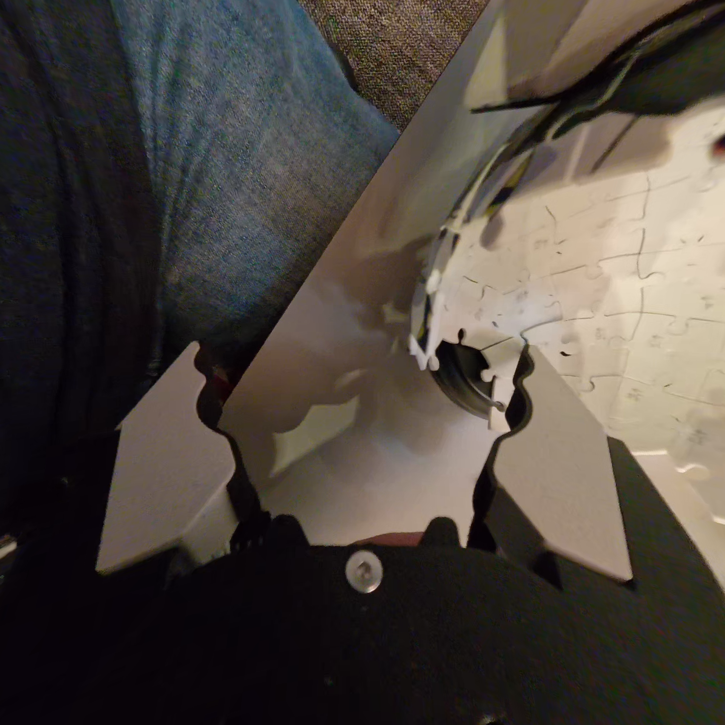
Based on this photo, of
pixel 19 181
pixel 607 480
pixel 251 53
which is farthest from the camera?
pixel 251 53

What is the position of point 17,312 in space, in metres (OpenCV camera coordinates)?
(-0.107, -0.015, 0.094)

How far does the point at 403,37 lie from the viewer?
2.406 ft

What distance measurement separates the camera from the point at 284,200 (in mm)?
162

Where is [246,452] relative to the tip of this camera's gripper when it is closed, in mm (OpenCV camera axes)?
(-59, 60, 1)

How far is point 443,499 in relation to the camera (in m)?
0.161

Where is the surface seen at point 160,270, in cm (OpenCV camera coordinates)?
(-10.5, -4.8, 15.8)

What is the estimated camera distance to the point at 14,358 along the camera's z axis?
0.097 metres

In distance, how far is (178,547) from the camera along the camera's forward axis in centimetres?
5.7

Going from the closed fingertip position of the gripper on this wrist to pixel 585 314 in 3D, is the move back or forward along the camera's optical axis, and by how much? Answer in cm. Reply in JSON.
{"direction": "back", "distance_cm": 3.3}

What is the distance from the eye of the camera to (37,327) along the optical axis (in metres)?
0.102

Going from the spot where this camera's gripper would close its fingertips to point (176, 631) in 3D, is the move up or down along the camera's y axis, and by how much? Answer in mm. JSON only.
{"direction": "down", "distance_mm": 53}

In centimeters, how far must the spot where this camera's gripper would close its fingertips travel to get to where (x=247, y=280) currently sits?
7.7

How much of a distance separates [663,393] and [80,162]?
244 mm

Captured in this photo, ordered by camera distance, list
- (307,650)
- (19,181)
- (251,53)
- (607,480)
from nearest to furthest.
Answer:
1. (307,650)
2. (607,480)
3. (19,181)
4. (251,53)

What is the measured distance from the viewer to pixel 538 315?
122 mm

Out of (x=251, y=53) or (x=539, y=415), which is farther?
(x=251, y=53)

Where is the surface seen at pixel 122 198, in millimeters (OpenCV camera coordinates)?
(-102, -70, 129)

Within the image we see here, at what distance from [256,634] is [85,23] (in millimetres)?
197

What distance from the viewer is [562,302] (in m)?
0.119

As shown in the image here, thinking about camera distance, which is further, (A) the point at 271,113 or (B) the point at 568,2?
(A) the point at 271,113

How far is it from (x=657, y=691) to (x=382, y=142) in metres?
0.227

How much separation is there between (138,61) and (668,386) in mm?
250

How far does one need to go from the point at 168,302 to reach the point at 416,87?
0.900 metres

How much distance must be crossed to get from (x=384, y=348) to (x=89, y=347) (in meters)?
0.127

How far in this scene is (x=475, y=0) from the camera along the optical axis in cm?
72.6

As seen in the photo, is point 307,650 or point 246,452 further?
point 246,452
